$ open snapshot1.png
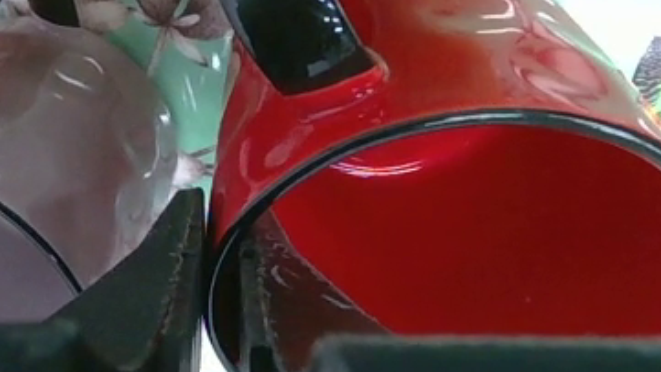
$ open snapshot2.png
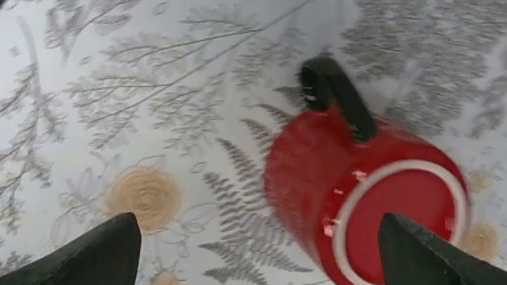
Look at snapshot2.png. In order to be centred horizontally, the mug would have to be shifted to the left.
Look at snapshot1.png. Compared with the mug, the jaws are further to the left in the image.
